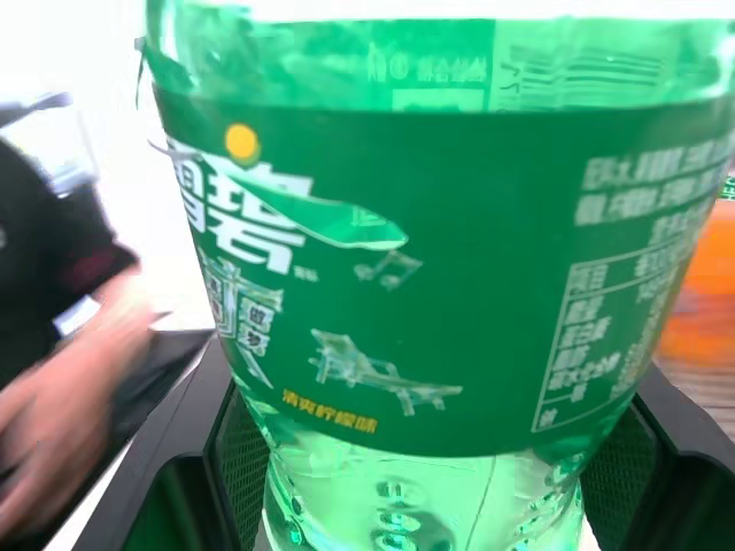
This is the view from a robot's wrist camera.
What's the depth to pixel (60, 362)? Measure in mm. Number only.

425

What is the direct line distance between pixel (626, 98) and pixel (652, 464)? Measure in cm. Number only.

4.8

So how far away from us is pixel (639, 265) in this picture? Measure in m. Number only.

0.056

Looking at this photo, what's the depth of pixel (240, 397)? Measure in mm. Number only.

68

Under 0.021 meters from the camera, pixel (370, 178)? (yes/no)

No

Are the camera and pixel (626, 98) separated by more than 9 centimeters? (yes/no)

No

